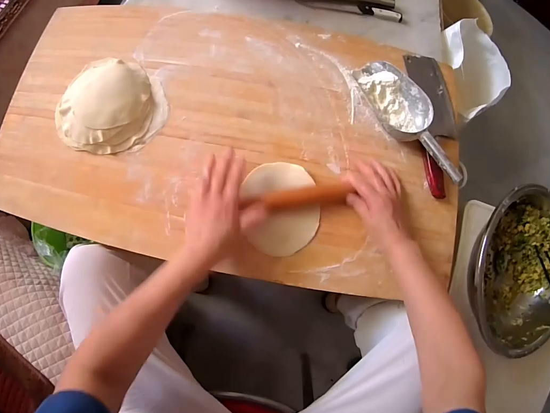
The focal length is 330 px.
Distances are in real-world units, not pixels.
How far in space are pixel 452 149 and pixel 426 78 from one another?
0.158 metres

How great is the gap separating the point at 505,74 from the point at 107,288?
96.2 centimetres

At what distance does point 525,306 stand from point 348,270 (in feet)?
1.545

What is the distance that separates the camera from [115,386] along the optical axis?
1.016 feet

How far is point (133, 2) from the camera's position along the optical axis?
0.601 m

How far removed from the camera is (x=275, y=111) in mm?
557

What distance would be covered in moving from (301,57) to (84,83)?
0.411 metres

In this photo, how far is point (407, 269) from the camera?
17.64 inches

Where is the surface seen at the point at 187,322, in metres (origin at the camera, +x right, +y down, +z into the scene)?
(-0.253, 0.347, 0.915)

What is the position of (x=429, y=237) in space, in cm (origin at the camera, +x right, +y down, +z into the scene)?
(27.9, 5.9, 54.6)

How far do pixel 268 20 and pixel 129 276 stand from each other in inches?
22.09

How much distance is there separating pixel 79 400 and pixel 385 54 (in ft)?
2.445

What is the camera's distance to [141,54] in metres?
0.558

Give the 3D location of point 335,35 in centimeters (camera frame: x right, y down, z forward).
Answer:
(13.1, -34.6, 60.3)

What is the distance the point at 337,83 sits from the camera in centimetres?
58.0

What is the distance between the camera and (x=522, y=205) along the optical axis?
0.553 meters

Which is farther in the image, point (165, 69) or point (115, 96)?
point (165, 69)

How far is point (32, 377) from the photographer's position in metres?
0.470

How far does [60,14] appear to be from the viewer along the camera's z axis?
0.558 m
